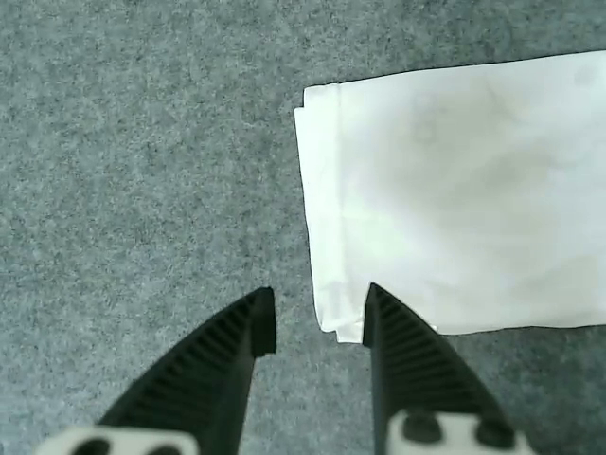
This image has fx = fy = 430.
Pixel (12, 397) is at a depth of 27.5 centimeters.
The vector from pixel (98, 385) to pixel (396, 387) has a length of 23.9 centimeters.
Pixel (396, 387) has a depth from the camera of 8.9 centimeters.
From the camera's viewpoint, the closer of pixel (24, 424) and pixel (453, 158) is pixel (453, 158).
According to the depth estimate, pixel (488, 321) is 23.4 centimeters from the camera.
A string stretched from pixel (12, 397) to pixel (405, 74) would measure 31.6 centimeters.
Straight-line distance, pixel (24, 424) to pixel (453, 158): 31.2 centimeters.
